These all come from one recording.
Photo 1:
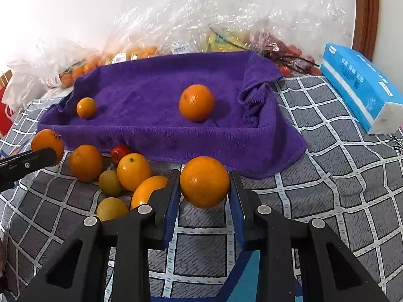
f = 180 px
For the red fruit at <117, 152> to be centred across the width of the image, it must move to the right.
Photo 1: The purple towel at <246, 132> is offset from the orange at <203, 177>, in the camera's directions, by 3.5 centimeters right, 2.4 centimeters up and 4.8 centimeters forward.
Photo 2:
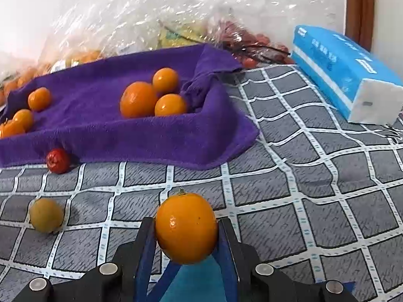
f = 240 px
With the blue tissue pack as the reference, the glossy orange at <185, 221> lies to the left in the picture.
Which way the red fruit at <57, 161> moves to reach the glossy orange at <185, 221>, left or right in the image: right.
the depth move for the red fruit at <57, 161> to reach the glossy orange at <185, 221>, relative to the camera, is closer
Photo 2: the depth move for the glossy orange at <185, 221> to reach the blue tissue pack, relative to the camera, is farther
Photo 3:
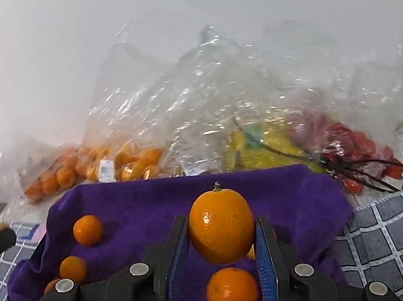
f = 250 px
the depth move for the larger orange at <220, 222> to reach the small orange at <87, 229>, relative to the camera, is farther
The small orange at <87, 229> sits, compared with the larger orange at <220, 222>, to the left in the photo.
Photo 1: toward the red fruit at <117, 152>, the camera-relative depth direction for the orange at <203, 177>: farther
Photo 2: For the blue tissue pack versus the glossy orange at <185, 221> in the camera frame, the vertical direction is up.
